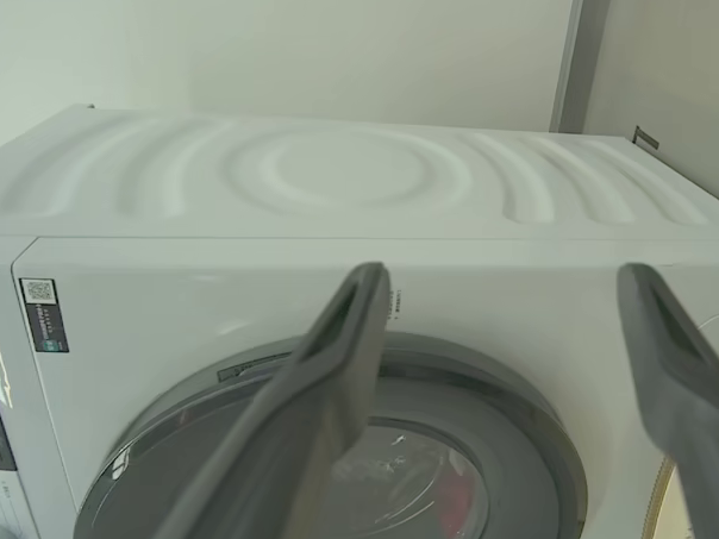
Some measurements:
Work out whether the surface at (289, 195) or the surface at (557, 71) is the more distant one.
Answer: the surface at (557, 71)
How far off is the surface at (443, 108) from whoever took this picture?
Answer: 99.7 cm
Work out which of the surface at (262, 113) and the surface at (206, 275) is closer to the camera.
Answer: the surface at (206, 275)
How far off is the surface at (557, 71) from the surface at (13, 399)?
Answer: 89.2 cm
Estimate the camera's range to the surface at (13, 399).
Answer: 51.3 cm
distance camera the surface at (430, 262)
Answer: 47.8 cm
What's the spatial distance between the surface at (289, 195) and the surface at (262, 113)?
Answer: 44.8 cm
